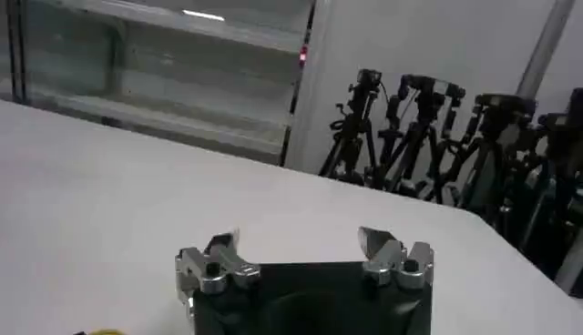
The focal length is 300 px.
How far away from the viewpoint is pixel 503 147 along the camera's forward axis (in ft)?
3.81

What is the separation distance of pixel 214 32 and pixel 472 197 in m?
1.14

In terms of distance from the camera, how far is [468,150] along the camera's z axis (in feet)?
4.15

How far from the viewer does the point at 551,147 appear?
1.14 m

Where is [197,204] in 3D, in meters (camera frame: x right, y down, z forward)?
(-0.136, 0.043, 0.419)

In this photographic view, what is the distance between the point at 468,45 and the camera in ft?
4.76

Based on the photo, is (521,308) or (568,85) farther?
(568,85)

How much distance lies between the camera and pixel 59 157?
475 mm

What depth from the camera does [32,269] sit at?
0.25m

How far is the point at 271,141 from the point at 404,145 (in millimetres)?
545

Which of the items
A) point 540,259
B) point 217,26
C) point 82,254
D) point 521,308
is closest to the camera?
point 82,254

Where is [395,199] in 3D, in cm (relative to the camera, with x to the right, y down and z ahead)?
(20.5, 5.4, 61.3)

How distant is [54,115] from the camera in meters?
0.68

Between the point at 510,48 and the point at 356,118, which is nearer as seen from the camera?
the point at 356,118

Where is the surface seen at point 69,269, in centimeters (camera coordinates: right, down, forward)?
(-19.5, 8.4, 25.8)

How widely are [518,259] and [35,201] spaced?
0.66m

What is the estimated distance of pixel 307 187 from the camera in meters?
0.58

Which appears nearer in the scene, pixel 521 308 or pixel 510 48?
pixel 521 308

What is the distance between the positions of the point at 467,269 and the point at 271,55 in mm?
1223

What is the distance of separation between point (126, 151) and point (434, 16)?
58.51 inches

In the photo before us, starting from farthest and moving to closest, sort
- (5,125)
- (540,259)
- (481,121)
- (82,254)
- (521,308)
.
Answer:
1. (481,121)
2. (540,259)
3. (5,125)
4. (521,308)
5. (82,254)

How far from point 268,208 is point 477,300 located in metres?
0.29

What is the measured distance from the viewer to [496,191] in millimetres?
1126
